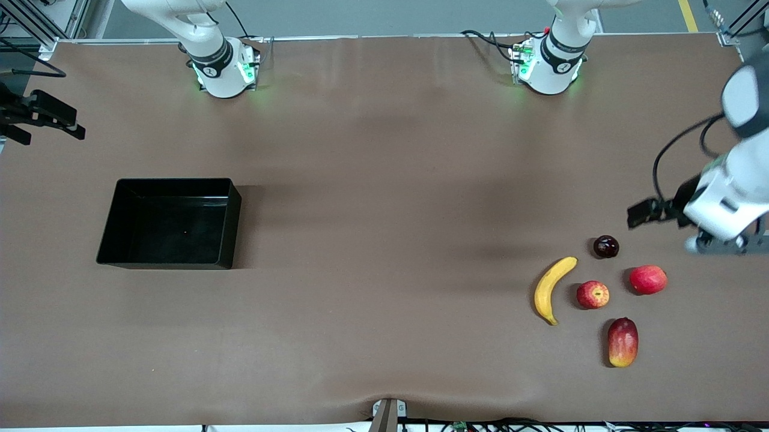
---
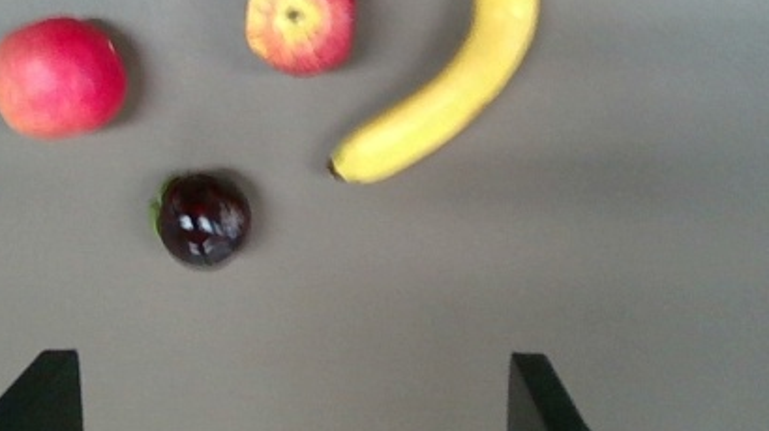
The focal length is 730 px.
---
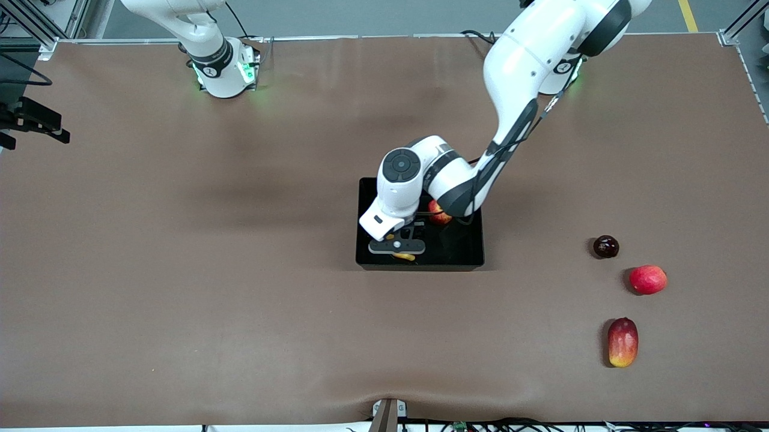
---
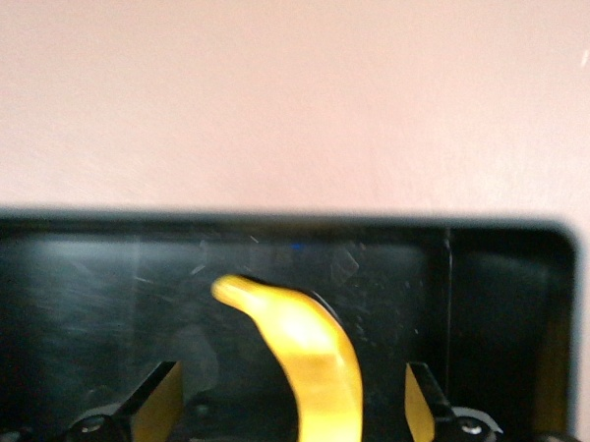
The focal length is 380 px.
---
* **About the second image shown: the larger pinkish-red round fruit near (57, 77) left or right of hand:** Left.
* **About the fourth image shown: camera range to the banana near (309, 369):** 19 cm.
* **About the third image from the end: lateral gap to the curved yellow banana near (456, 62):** Right 8 cm.
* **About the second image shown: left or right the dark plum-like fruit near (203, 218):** Left.
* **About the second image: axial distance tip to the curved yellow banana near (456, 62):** 29 cm.
